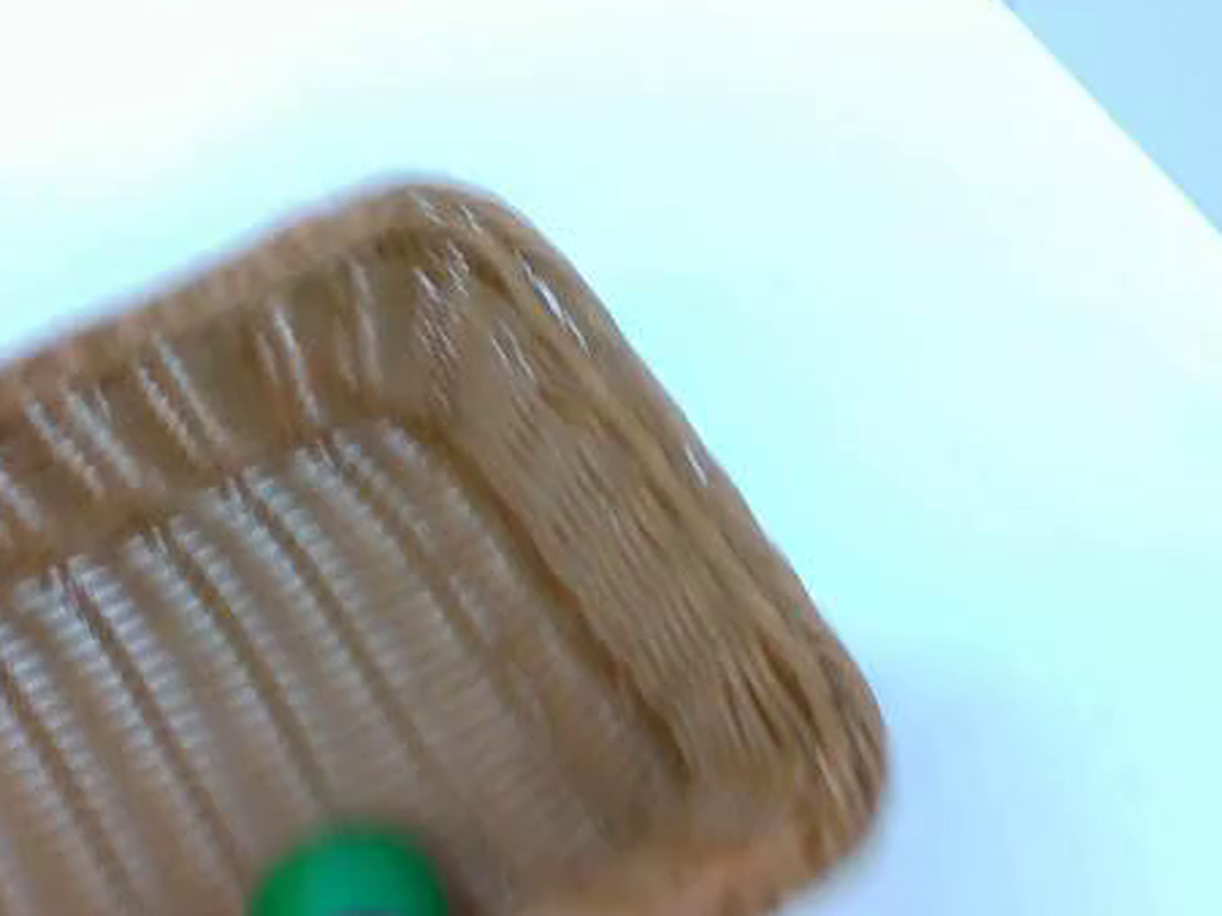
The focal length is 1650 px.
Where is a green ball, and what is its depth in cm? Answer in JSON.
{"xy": [348, 871], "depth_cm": 47.7}
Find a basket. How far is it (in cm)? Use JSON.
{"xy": [356, 532], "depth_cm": 56.6}
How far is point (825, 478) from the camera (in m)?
0.58
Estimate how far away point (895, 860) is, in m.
0.52
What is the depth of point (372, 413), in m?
0.56
